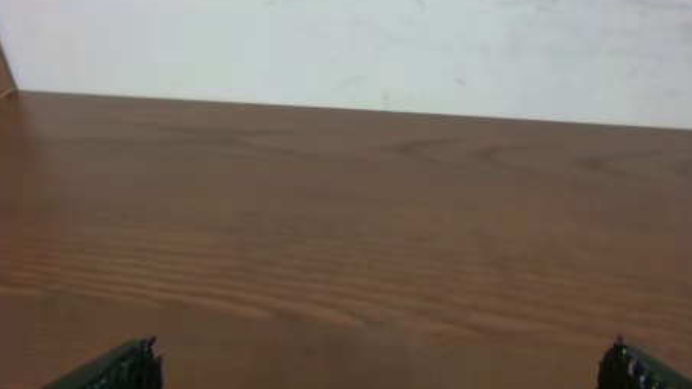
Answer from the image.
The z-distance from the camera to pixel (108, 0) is 60.5 centimeters.
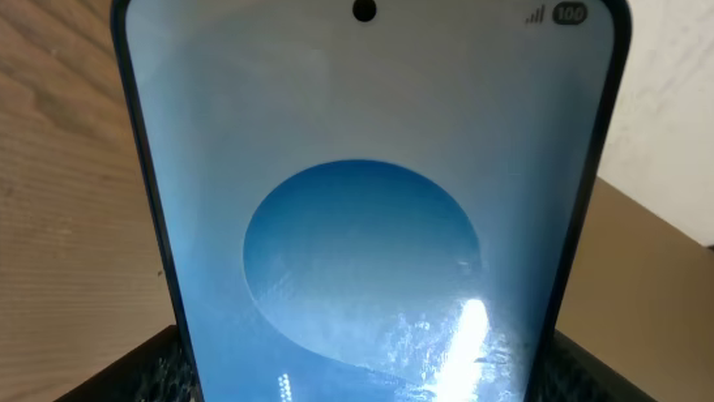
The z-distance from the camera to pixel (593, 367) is 7.2 centimeters.
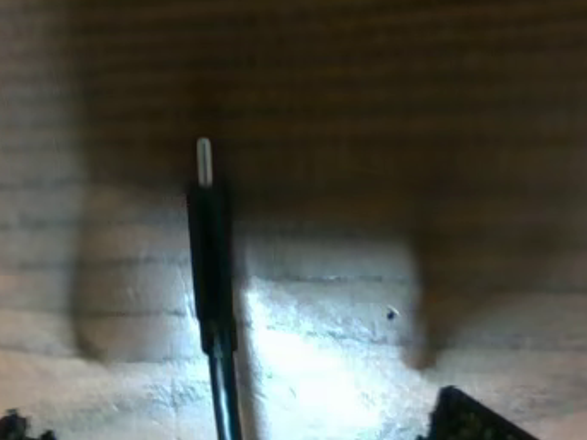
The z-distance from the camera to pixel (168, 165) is 9.4 centimeters.
